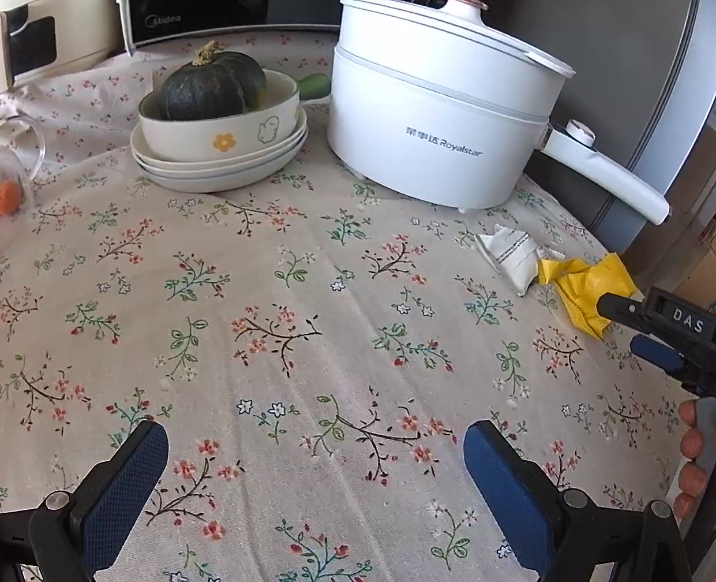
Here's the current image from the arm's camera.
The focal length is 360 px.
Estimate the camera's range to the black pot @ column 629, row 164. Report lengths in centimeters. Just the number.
Not found.
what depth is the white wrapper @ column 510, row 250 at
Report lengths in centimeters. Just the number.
27.4
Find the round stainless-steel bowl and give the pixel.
Round stainless-steel bowl not visible.
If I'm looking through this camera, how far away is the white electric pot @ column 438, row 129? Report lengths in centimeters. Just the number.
25.0
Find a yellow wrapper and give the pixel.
column 582, row 291
